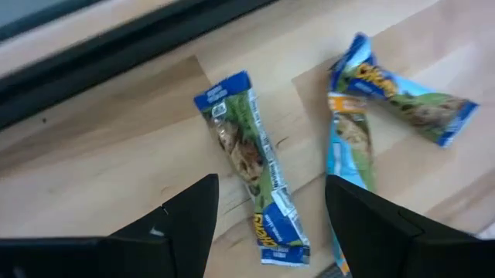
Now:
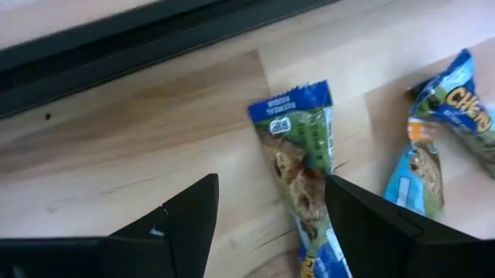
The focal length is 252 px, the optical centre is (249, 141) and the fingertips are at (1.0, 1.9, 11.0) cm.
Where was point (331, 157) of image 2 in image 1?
[259, 127]
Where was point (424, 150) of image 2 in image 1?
[346, 118]
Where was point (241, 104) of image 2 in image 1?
[189, 97]
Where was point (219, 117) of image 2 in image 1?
[173, 109]
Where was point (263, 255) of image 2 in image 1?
[228, 221]
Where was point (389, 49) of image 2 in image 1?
[308, 42]
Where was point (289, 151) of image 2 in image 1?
[228, 128]
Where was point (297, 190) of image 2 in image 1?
[237, 158]
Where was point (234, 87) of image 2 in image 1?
[183, 85]
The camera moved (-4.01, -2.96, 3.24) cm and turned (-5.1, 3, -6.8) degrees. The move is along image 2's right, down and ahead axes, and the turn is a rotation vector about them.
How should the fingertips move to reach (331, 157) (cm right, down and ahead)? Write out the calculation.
Match in image 1: (259, 127)
Lens distortion: small
Without the rotation = (259, 127) rotated by (5.1, -3, 6.8) degrees = (249, 105)
Parallax in x = 249 - 331 = -82 px
Pixels from centre = 249 - 249 = 0 px
Depth = (focal length * move right - pixels from centre * move ahead) / parallax = (252 * (-4.01) - 0 * 3.24) / (-82) = (-1010.52 - 0) / (-82) = -1010.52 / (-82) = 12.3 cm
Right of the camera = (x - centre x) * depth / focal length = (331 - 249) * 12.3 / 252 = 4.0 cm
Down from the camera = (y - centre y) * depth / focal length = (157 - 141) * 12.3 / 252 = 0.8 cm
From the fingertips = (right, down, depth) - fingertips = (4.0, 0.8, 12.3) - (1.0, 1.9, 11.0) = (3.0, -1.1, 1.3) cm
Between the fingers? no
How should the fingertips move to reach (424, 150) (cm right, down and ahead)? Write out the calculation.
Match in image 1: (346, 118)
Lens distortion: small
Without the rotation = (346, 118) rotated by (5.1, -3, 6.8) degrees = (335, 107)
Parallax in x = 335 - 424 = -89 px
Pixels from centre = 335 - 249 = 86 px
Depth = (focal length * move right - pixels from centre * move ahead) / parallax = (252 * (-4.01) - 86 * 3.24) / (-89) = (-1010.52 - 278.64) / (-89) = -1289.16 / (-89) = 14.5 cm
Right of the camera ~ 10.2 cm
Down from the camera ~ 0.6 cm
From the fingertips = (right, down, depth) - fingertips = (10.2, 0.6, 14.5) - (1.0, 1.9, 11.0) = (9.2, -1.3, 3.5) cm
Between the fingers? no
